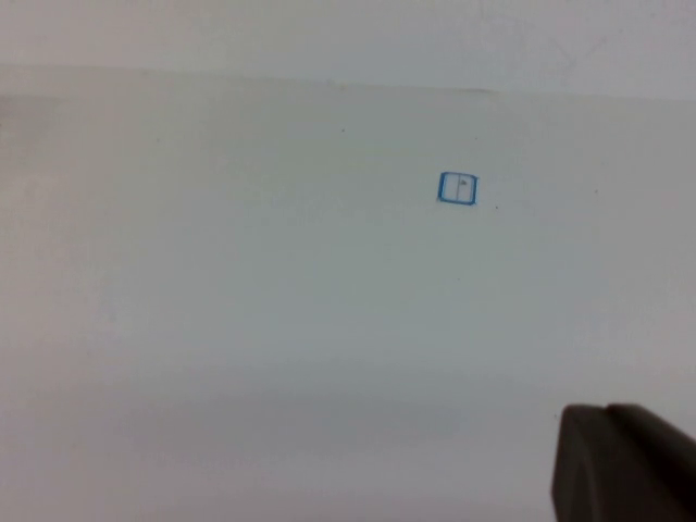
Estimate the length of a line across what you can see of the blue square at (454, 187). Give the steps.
True size ≈ 2.4 cm
Edge pixels: (439, 186), (476, 190)
Size in pixels = sqrt((476 - 439)^2 + (190 - 186)^2) = 37 px
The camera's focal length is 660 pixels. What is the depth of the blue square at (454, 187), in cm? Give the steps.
Distance from the camera = focal length * true size / size in pixels = 660 * 2.4 / 37 = 42.8 cm
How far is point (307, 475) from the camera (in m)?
0.279
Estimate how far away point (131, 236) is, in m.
0.382
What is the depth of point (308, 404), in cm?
30.5
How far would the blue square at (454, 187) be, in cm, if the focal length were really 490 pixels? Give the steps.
Distance from the camera = focal length * true size / size in pixels = 490 * 2.4 / 37 = 31.8 cm
